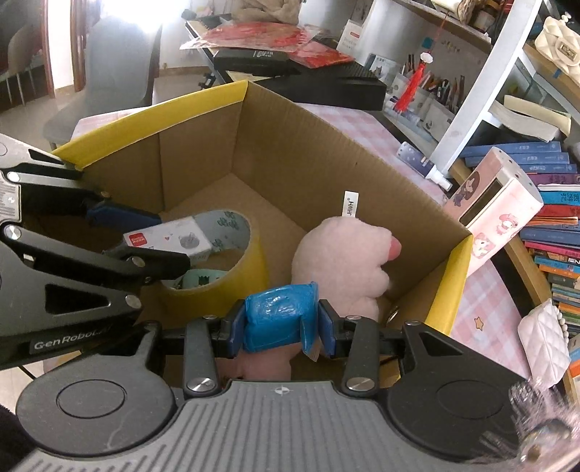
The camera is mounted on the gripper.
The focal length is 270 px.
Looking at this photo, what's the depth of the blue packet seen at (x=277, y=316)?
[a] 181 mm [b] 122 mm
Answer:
b
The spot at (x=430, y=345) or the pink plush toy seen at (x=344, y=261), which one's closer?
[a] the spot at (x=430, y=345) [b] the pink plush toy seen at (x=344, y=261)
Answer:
a
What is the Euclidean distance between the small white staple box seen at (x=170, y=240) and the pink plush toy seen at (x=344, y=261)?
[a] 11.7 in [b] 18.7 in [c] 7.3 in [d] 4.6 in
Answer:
d
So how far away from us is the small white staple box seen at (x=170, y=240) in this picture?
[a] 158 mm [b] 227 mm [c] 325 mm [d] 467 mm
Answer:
a
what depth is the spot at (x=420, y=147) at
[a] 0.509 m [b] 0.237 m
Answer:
a
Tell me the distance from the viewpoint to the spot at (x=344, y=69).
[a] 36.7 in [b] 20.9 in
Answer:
b
